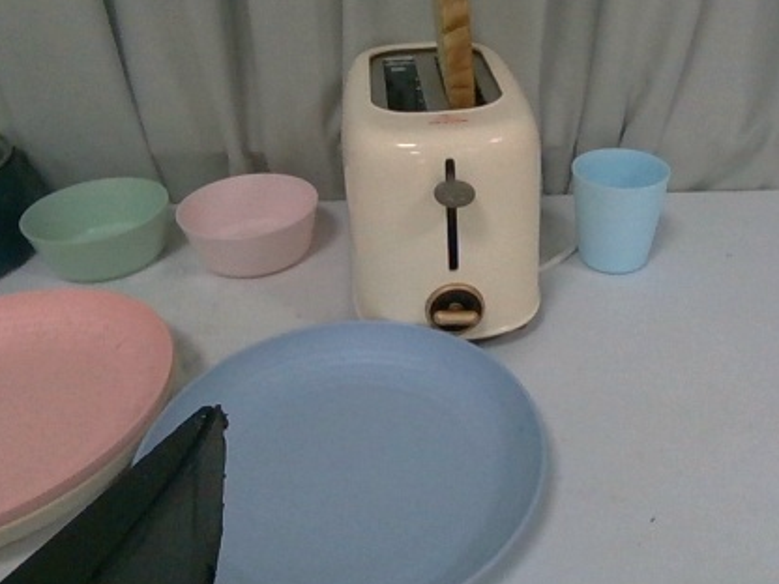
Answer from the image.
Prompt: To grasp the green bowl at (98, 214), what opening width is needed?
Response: That'd be about 10.5 cm.

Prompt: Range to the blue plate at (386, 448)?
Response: That's 45.0 cm.

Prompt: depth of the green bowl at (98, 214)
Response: It's roughly 67.7 cm from the lens.

